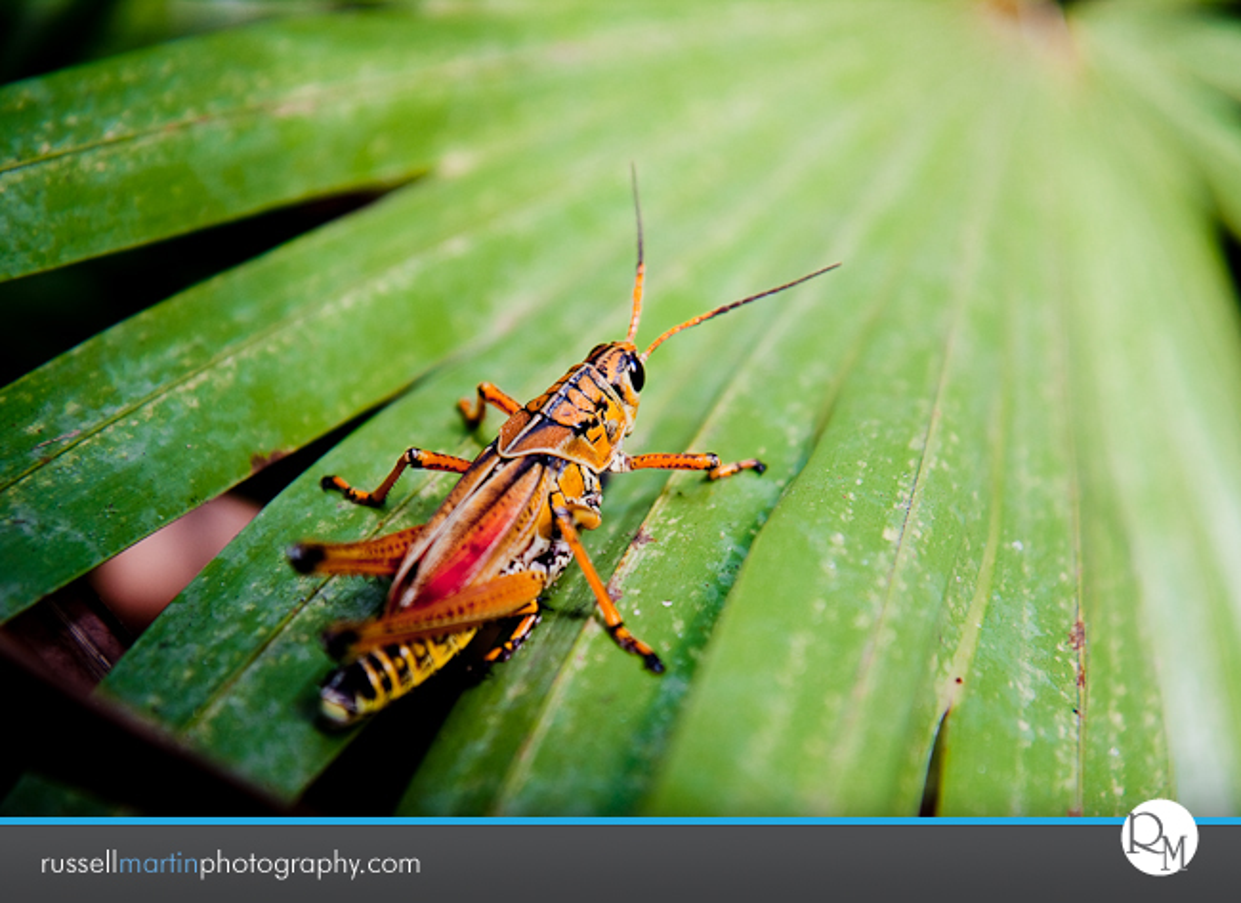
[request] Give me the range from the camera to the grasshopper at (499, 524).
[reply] 95 mm.
